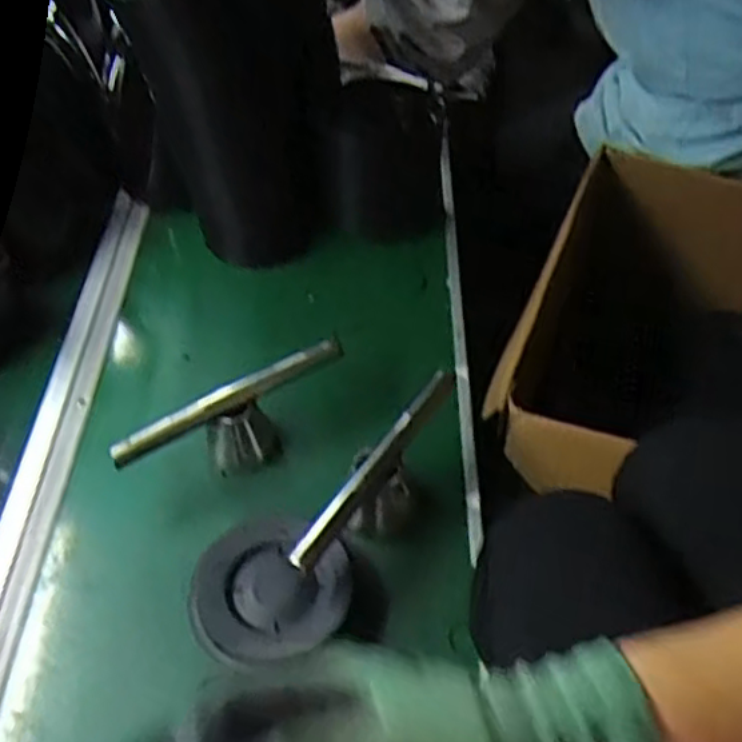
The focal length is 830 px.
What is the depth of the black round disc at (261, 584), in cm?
58.5
